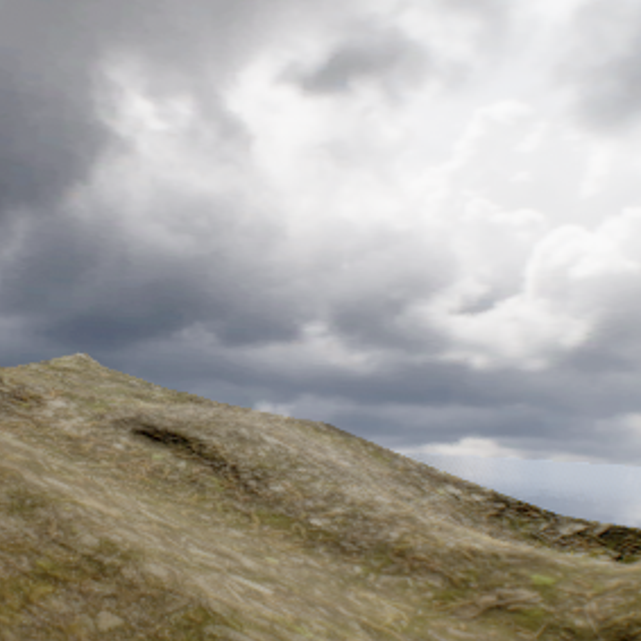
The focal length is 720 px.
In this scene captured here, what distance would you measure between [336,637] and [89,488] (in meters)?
8.96

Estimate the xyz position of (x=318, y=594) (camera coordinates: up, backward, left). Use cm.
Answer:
(-955, -2529, 30)

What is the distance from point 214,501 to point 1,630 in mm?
21912

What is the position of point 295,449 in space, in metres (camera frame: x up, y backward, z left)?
(-8.28, -45.86, 1.95)

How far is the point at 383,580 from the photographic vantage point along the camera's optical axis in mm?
30187

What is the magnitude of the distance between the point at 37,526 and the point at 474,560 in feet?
68.8

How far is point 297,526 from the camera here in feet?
111

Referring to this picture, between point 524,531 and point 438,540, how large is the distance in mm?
21931

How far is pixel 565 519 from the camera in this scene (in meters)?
55.6

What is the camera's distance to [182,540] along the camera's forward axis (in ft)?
73.9

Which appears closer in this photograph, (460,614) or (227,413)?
(460,614)

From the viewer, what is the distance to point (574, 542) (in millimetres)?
52914

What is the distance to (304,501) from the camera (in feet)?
120

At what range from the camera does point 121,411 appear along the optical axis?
48181mm

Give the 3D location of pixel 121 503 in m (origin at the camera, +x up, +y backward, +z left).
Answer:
(-6.12, -22.86, 6.64)

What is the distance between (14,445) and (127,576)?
9.75 meters

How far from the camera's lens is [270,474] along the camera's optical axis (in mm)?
39912

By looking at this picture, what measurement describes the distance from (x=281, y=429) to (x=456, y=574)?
24.8 metres

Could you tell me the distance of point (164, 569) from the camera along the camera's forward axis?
1763 centimetres

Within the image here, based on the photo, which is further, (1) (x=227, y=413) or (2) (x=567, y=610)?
(1) (x=227, y=413)
